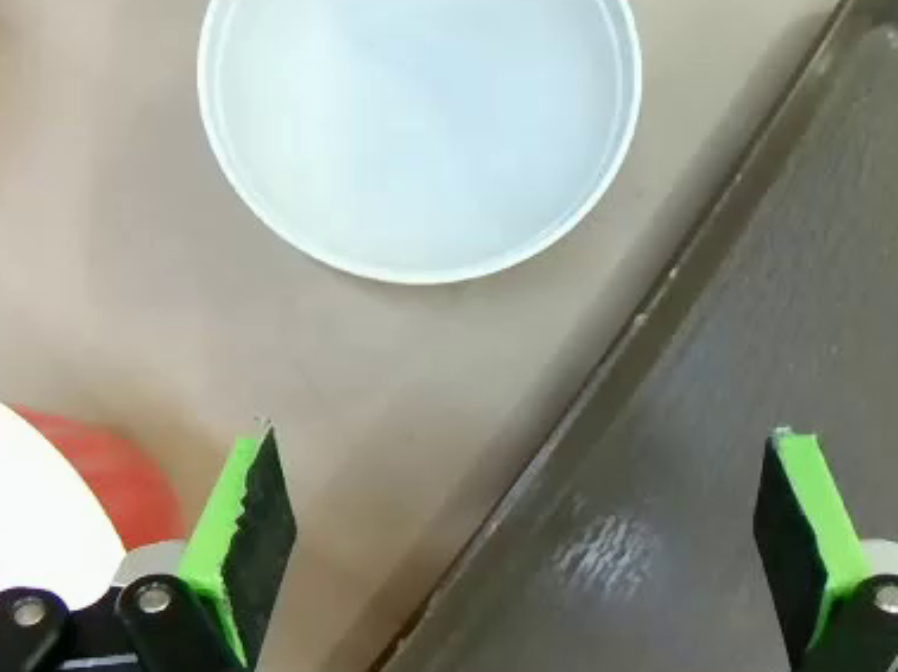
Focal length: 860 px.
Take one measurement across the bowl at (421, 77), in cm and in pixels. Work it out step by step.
Real size: about 11.2 cm
Edge pixels: (198, 74), (640, 74)
Size in the image = 640 - 198 = 442 px
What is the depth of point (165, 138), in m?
0.248
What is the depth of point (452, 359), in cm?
24.8
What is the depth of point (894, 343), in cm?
26.2
